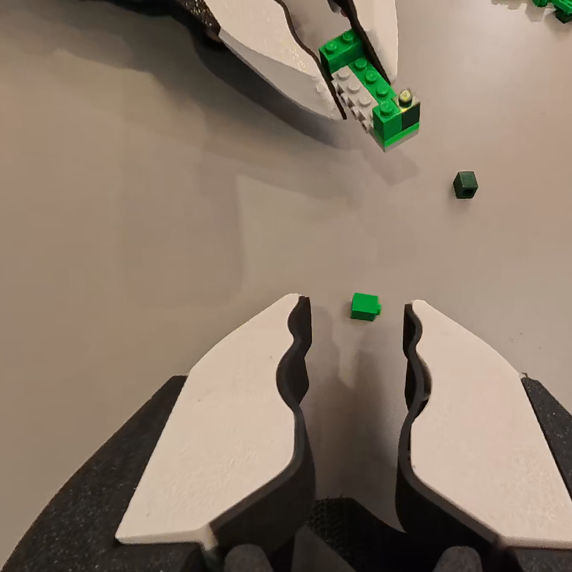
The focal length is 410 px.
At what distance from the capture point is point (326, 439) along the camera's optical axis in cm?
14.2

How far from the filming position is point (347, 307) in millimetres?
167

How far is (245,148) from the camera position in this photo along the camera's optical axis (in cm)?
21.0

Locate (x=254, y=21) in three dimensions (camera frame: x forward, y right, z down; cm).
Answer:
(17.4, -0.8, -9.8)

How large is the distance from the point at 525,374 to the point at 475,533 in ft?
0.380

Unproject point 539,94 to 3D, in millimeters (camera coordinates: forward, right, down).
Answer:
(227, 147, -108)

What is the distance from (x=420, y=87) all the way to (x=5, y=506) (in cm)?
25.5

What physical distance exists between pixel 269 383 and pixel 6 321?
0.405 ft

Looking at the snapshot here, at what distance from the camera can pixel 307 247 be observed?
0.182 metres

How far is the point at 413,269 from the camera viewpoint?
0.175 metres

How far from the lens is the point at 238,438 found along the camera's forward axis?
3.05 inches

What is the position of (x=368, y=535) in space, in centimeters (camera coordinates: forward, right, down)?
(12.5, 2.8, 8.3)

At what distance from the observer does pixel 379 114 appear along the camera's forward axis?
159 millimetres

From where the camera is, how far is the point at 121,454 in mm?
77

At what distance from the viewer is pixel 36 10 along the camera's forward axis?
256 millimetres
